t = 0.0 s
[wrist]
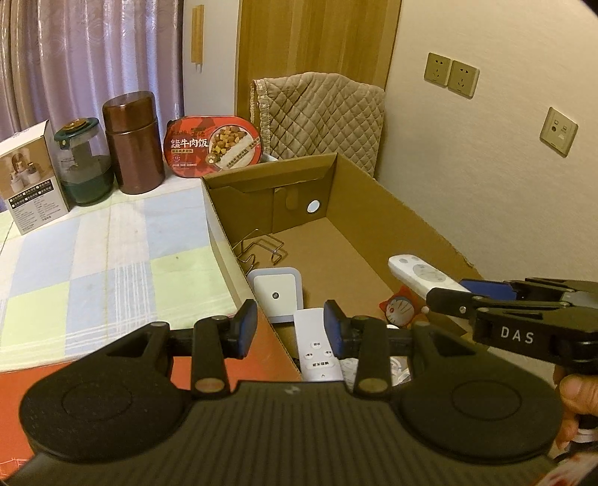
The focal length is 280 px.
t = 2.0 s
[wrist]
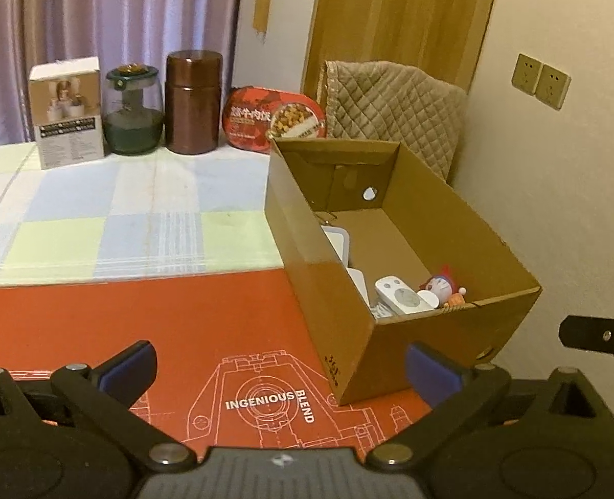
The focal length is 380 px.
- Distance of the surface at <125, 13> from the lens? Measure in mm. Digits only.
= 1144
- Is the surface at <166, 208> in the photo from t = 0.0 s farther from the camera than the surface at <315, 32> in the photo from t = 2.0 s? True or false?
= false
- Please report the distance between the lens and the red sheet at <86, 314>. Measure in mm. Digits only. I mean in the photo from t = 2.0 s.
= 381
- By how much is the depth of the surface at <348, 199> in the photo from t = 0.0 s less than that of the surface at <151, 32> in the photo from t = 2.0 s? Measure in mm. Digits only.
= 813
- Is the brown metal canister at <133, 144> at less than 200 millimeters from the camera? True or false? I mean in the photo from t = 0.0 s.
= false
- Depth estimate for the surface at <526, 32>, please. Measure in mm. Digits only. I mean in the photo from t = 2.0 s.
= 727
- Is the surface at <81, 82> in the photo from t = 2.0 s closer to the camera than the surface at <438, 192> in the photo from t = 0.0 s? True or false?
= true
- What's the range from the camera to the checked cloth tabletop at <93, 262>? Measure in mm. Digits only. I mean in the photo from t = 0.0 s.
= 366
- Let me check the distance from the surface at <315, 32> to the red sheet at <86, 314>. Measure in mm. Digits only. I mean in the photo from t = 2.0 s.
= 698
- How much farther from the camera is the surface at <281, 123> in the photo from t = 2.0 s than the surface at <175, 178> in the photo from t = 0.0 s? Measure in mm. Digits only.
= 164
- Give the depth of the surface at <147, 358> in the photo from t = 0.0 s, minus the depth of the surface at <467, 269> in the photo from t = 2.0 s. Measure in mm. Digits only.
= -393
